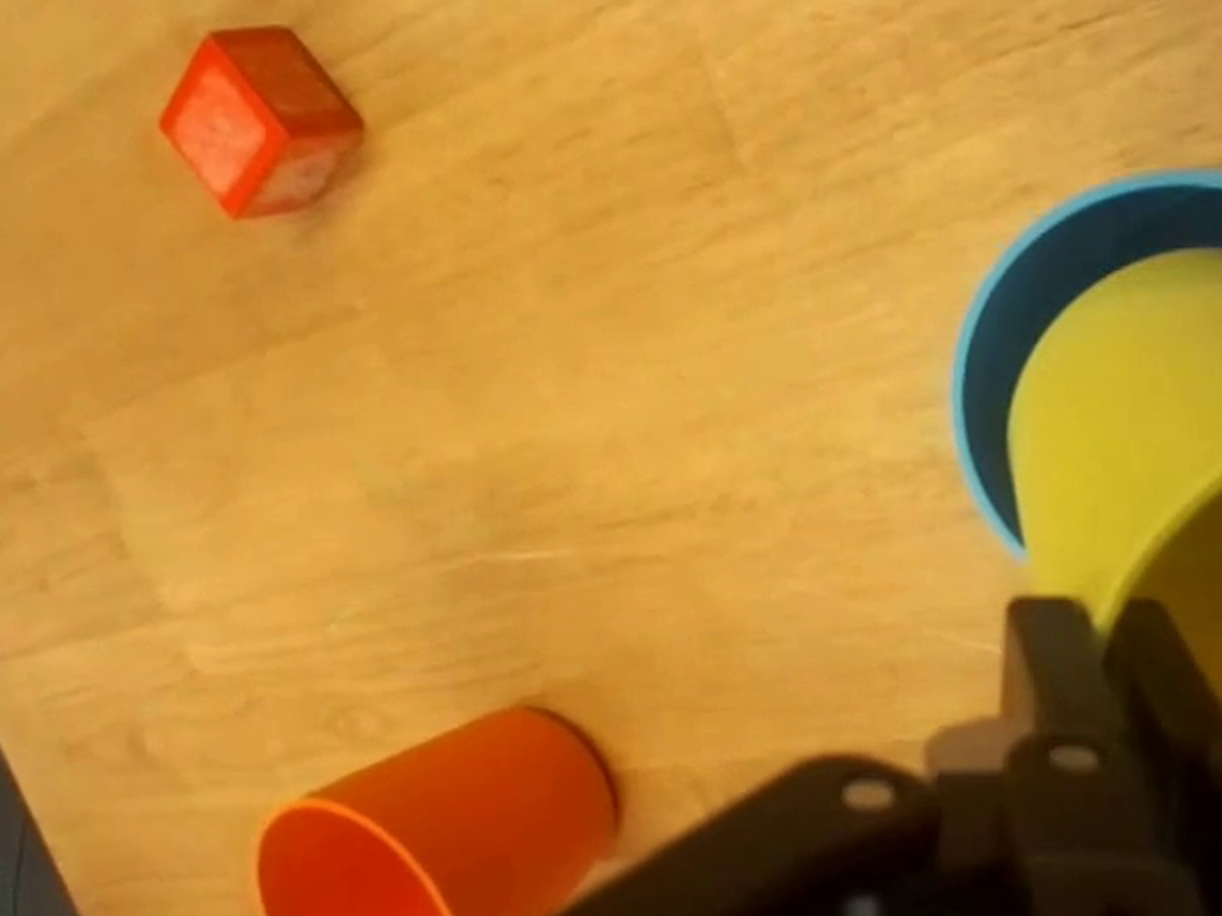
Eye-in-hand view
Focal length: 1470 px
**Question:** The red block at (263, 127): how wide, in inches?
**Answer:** 1.7 inches

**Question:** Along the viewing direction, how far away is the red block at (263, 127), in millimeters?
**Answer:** 389 millimeters

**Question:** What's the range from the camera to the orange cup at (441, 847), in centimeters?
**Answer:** 38.2 centimeters

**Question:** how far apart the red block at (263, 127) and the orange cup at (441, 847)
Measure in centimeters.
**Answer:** 19.6 centimeters

